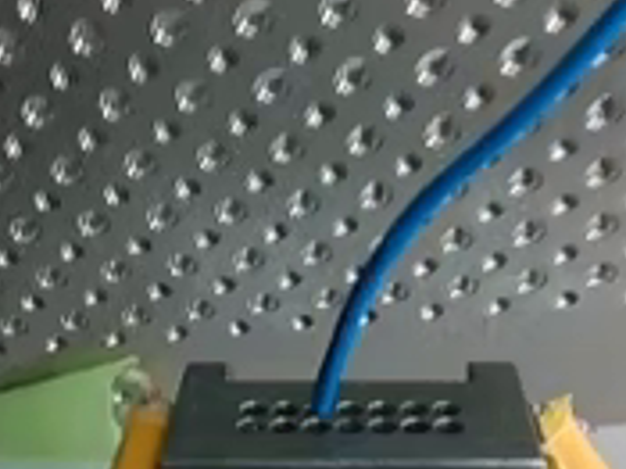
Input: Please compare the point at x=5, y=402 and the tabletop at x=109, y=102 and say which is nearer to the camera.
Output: The tabletop at x=109, y=102.
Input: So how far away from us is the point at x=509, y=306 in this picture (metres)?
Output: Around 0.330 metres.
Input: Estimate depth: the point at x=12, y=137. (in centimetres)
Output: Around 29.2 centimetres.
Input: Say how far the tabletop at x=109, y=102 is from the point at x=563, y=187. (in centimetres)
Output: Around 12.4 centimetres.
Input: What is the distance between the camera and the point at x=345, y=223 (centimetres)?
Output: Around 31.1 centimetres.
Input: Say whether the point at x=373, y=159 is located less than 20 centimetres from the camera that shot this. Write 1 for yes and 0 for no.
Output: 0
